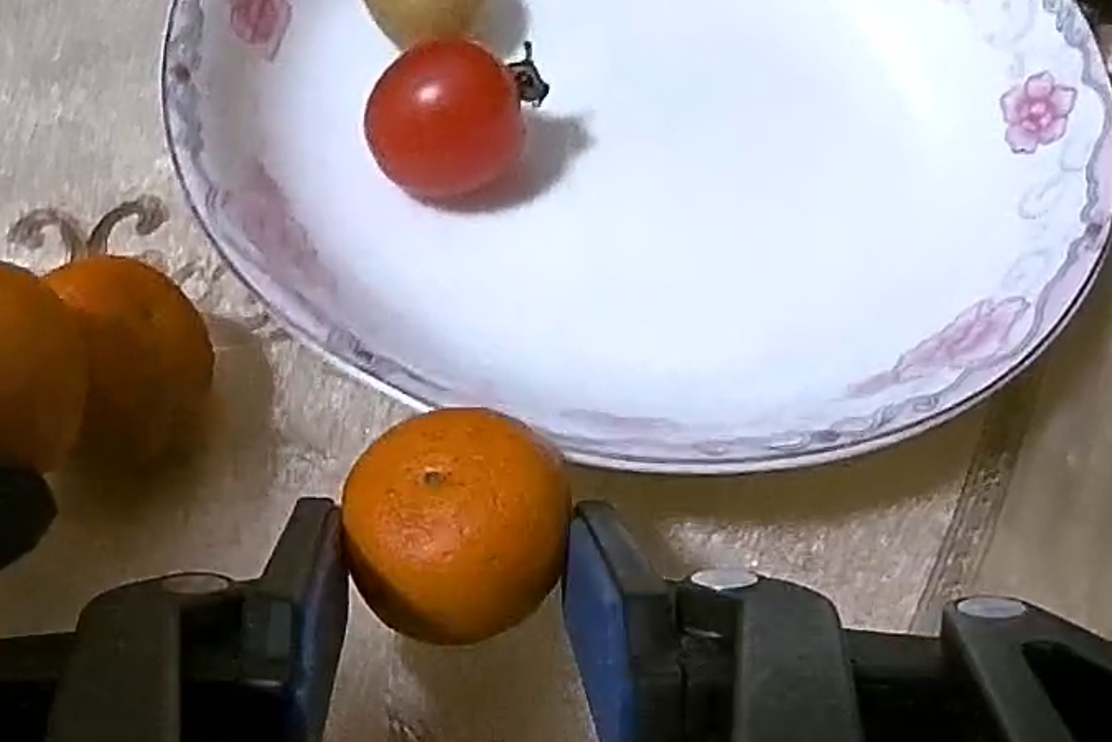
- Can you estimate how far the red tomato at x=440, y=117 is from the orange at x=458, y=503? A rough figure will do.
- approx 9 centimeters
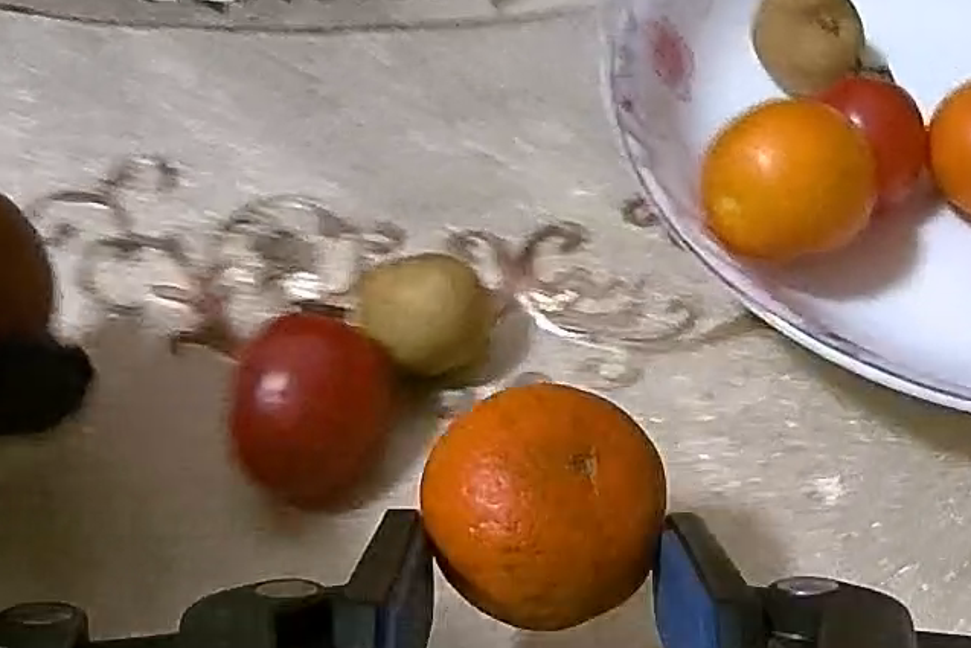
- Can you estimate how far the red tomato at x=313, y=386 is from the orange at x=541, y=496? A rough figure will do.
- approx 8 centimeters
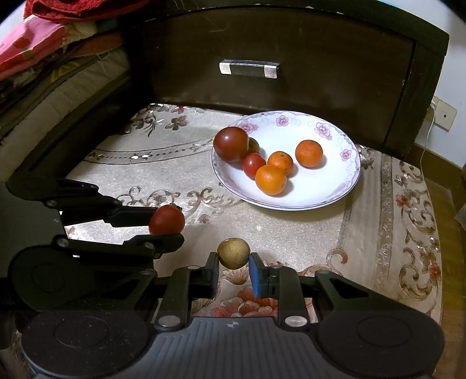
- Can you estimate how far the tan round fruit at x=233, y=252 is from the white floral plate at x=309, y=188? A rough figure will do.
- approx 14 centimeters
